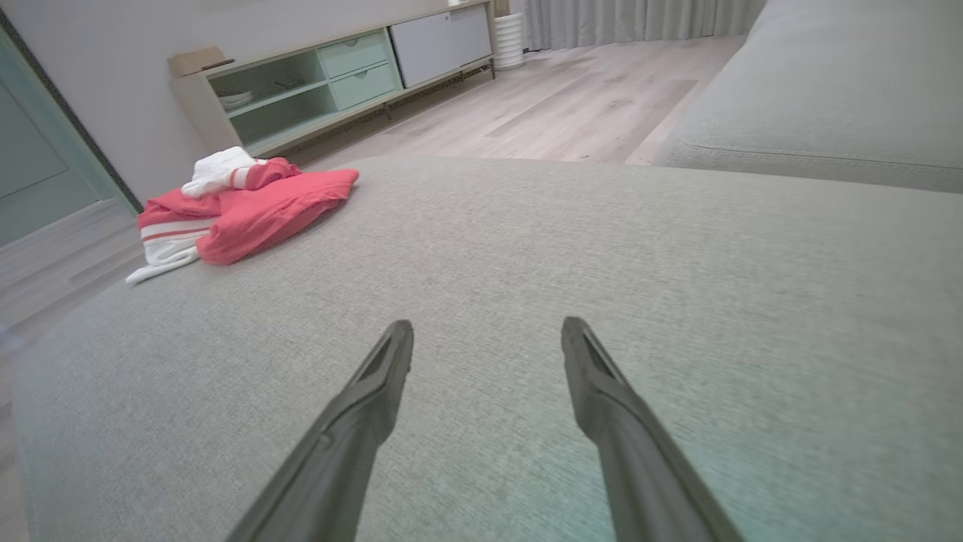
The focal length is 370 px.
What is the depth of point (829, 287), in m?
0.16
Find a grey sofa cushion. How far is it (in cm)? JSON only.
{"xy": [764, 288], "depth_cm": 16.9}
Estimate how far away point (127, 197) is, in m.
1.60
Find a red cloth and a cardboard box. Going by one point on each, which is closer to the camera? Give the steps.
Red cloth: pixel (259, 215), depth ~ 30.7 cm
Cardboard box: pixel (189, 62), depth ~ 153.1 cm
Depths: 30.7 < 153.1
Closer: red cloth
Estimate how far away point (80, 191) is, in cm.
205.4
